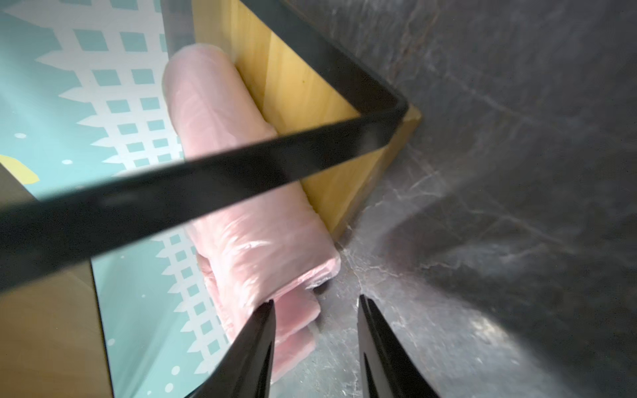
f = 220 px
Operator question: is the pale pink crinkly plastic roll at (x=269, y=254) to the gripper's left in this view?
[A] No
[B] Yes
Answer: [B] Yes
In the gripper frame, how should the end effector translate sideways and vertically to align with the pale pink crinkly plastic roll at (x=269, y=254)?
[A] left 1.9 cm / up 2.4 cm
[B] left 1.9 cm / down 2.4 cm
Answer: [A] left 1.9 cm / up 2.4 cm
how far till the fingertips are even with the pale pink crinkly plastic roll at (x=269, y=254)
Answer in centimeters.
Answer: 1.0 cm
